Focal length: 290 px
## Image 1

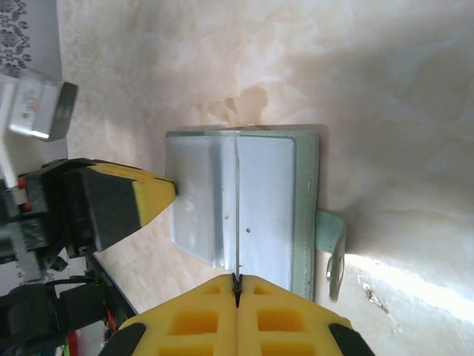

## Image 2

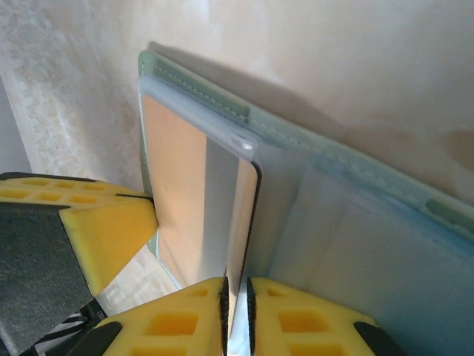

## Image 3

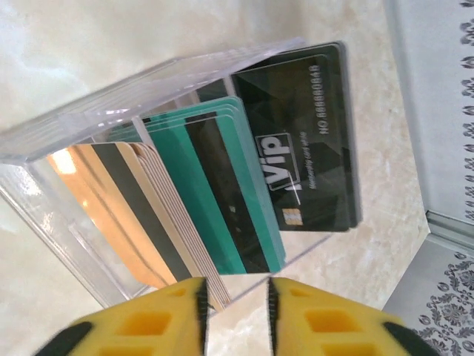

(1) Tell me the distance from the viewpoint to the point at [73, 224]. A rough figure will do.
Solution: 137 millimetres from the camera.
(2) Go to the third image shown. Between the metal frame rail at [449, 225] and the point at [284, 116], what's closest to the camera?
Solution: Pretty sure it's the point at [284, 116].
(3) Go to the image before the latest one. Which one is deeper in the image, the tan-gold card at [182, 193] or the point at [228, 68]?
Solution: The more distant is the tan-gold card at [182, 193].
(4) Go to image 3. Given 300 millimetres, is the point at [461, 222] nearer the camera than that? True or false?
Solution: false
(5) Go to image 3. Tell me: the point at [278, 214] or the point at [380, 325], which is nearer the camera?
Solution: The point at [380, 325].
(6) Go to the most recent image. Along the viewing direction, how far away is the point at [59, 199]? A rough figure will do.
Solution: The camera is 130 millimetres from the point at [59, 199].
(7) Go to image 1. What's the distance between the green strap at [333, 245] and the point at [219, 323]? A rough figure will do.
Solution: 102 millimetres or so.
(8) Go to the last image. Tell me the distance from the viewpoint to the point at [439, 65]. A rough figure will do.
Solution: The point at [439, 65] sits about 284 millimetres away.
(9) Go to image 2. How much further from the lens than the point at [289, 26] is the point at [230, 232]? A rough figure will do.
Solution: Estimated 25 millimetres.
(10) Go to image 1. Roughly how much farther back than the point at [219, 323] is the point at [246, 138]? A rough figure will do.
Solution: I'd say 119 millimetres.
